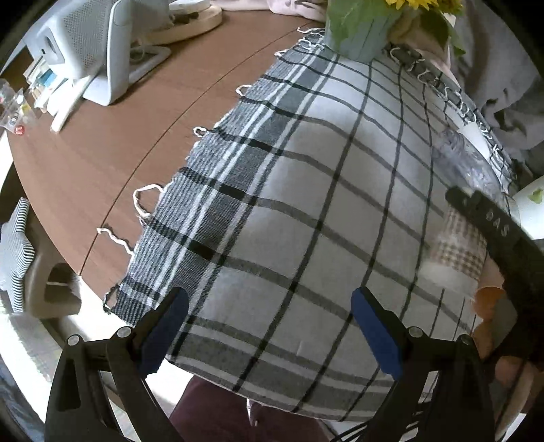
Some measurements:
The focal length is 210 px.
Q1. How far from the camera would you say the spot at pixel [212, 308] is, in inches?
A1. Approx. 6 inches.

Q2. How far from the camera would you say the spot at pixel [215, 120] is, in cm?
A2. Approx. 19 centimeters.

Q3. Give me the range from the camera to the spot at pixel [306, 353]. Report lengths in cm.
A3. Approx. 15 centimeters.

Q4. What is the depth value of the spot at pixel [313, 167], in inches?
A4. Approx. 7 inches.

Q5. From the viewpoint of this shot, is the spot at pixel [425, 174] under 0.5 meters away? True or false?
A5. True.

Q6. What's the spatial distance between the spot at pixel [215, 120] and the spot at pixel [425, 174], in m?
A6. Approx. 0.26 meters.

